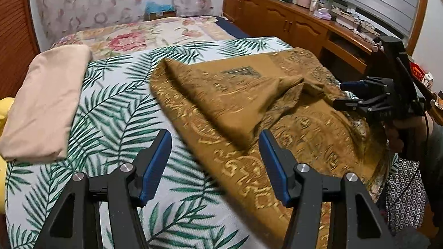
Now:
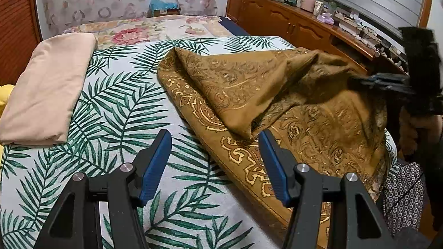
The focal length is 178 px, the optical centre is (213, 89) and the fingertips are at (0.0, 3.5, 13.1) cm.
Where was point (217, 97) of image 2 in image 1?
[212, 102]
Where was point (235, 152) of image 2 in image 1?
[228, 164]
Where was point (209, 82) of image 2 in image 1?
[202, 90]
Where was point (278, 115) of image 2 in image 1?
[269, 125]
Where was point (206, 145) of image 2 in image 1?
[200, 157]
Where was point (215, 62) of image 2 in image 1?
[205, 73]
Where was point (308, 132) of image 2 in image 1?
[303, 138]
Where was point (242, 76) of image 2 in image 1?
[233, 87]
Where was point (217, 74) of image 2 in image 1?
[208, 83]
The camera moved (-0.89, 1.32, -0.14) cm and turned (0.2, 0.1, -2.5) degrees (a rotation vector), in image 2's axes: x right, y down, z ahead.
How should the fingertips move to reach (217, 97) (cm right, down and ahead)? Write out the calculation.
Match in image 1: (212, 102)
Lens distortion: small
Corrected for the turn = (212, 102) rotated by (-0.2, -0.1, 2.5) degrees = (211, 103)
Shift in x = 211 - 217 = -6 px, too small to triangulate
Depth: about 21.0 cm
Right of the camera = (x - centre x) * depth / focal length = (217 - 213) * 21.0 / 178 = 0.5 cm
Down from the camera = (y - centre y) * depth / focal length = (97 - 89) * 21.0 / 178 = 0.9 cm
From the fingertips = (right, down, depth) - fingertips = (0.5, 0.9, 21.0) - (0.0, 3.5, 13.1) = (0.5, -2.6, 7.9) cm
Would the fingertips close on that exact spot? no
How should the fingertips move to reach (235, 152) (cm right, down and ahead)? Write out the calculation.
Match in image 1: (228, 164)
Lens distortion: too large to triangulate
Depth: about 16.0 cm
Right of the camera: about 2.1 cm
Down from the camera: about 5.9 cm
From the fingertips = (right, down, depth) - fingertips = (2.1, 5.9, 16.0) - (0.0, 3.5, 13.1) = (2.1, 2.4, 2.9) cm
Would the fingertips close on that exact spot? no
